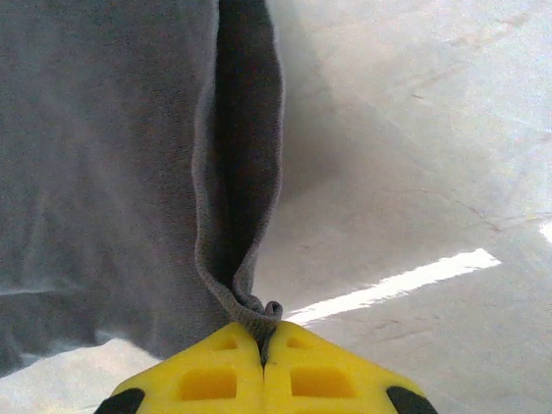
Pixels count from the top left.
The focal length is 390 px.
Can you tell me which is farther away, the surface at (78, 356) or the surface at (311, 361)? Return JSON.
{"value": "surface at (78, 356)"}
Camera distance of the surface at (502, 406) (mm)? Return JSON.
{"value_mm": 145}
Work out how far the surface at (290, 343) is from the camera's viewpoint. (Unit: mm) Return JSON.
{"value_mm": 81}
Figure out whether the surface at (184, 193) or the surface at (425, 195) is nearer the camera. Return JSON.
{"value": "surface at (425, 195)"}
Estimate the camera's range to the surface at (416, 134). (Unit: mm) Return JSON.
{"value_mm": 127}
How far apart, point to point, are the surface at (78, 356) and the surface at (290, 343) (mm)? Return JSON.
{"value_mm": 186}
